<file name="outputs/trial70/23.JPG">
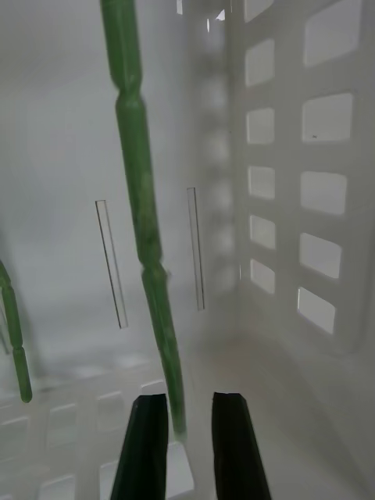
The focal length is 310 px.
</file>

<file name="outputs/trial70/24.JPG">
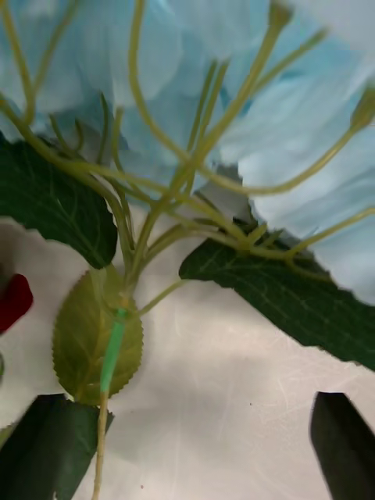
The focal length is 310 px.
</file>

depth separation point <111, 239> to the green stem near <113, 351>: 4 centimetres
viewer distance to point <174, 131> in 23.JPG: 16 centimetres
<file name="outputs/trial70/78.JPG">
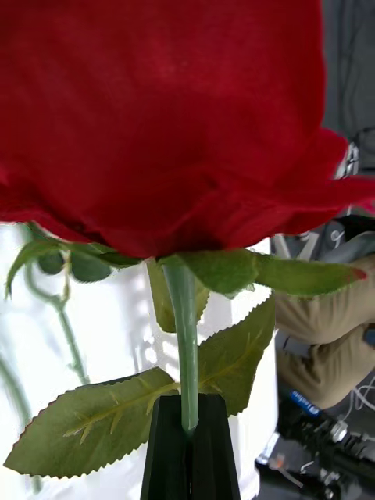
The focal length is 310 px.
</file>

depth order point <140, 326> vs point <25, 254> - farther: point <140, 326>
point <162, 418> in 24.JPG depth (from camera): 15 centimetres
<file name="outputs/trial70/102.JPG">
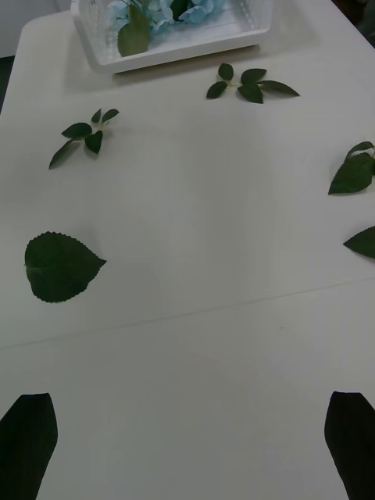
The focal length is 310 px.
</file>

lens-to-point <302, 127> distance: 48 centimetres
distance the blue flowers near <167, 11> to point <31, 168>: 44 centimetres
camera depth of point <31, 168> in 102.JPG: 52 centimetres
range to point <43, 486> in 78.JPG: 26 centimetres
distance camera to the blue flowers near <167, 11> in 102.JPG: 63 centimetres
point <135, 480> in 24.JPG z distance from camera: 16 centimetres
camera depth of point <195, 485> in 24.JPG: 16 centimetres
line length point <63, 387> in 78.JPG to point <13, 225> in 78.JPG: 15 centimetres
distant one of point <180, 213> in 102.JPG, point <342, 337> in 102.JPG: point <180, 213> in 102.JPG
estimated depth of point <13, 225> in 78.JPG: 22 centimetres
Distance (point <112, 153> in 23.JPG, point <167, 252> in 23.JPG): 6 centimetres
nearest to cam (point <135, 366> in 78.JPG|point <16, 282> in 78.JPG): point <16, 282> in 78.JPG
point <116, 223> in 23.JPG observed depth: 16 centimetres
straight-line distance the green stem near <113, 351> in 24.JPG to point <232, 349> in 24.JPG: 5 centimetres
